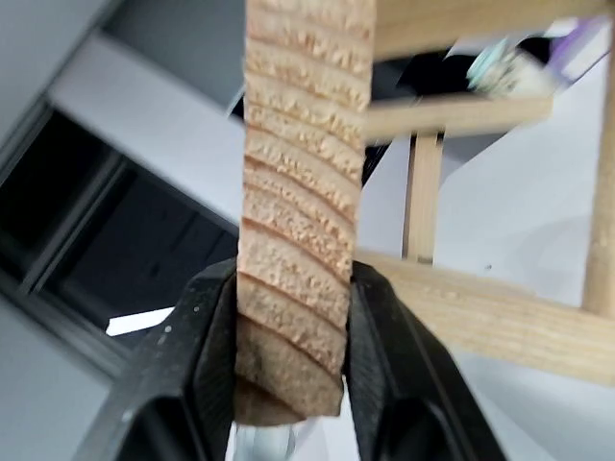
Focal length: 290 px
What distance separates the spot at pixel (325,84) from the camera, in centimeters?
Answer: 8 cm
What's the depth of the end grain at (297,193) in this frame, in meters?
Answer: 0.08 m
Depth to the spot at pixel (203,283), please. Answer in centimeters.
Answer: 7 cm
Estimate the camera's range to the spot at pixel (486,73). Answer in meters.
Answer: 0.57 m
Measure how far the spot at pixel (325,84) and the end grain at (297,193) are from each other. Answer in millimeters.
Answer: 30 mm
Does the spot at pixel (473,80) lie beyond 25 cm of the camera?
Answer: yes
